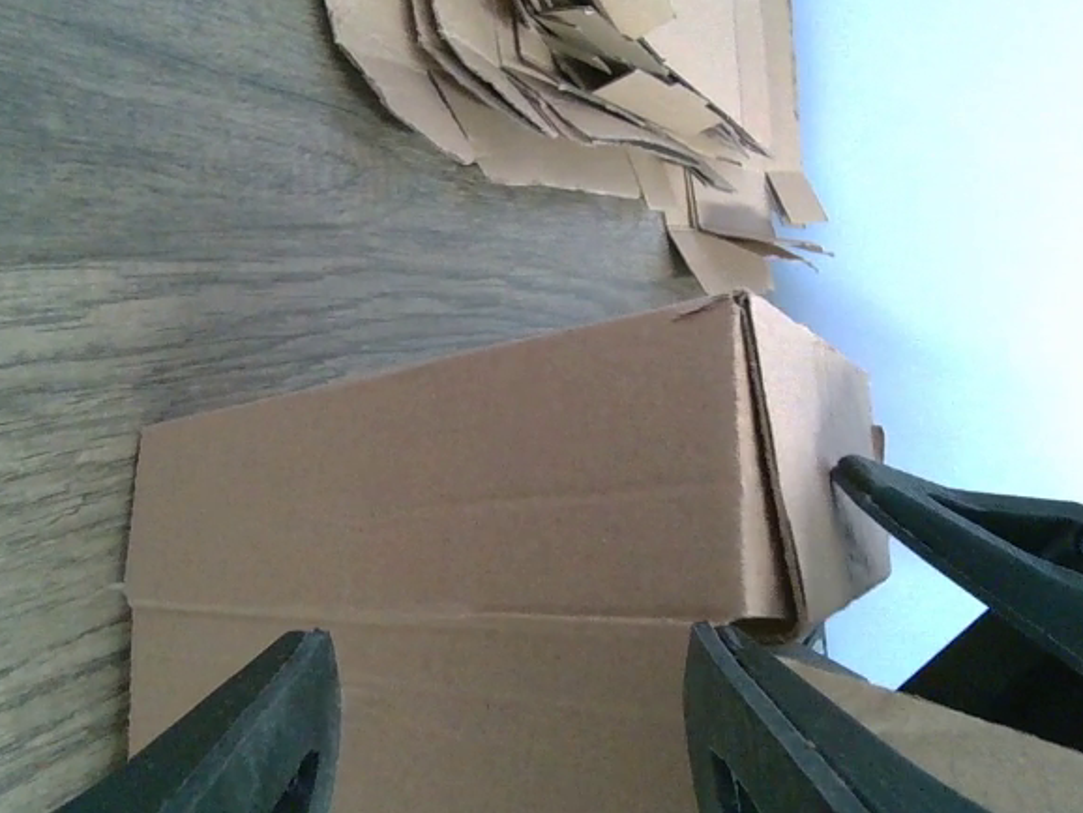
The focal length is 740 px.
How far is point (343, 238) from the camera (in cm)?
28.7
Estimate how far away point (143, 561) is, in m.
0.201
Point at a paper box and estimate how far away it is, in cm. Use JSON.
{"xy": [510, 523], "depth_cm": 12.6}
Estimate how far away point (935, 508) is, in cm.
12.8
